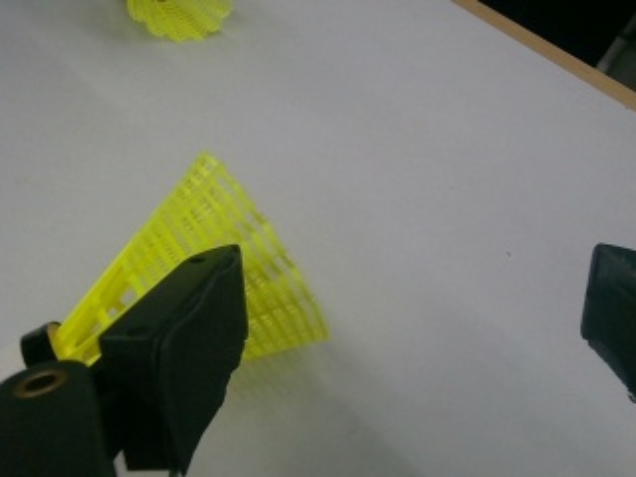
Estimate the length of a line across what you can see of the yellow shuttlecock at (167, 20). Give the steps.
Physical size ≈ 4.4 cm
Endpoints: (138, 20), (221, 20)
Size in the image = 221 - 138 = 83 px
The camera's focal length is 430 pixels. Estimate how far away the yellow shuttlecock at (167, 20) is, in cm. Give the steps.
Distance from the camera = focal length * physical size / size in the image = 430 * 4.4 / 83 = 22.8 cm
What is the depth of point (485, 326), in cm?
17.3
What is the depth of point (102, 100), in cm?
19.7
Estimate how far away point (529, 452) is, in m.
0.145
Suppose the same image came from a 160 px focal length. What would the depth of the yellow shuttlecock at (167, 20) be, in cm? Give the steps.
Distance from the camera = focal length * physical size / size in the image = 160 * 4.4 / 83 = 8.5 cm
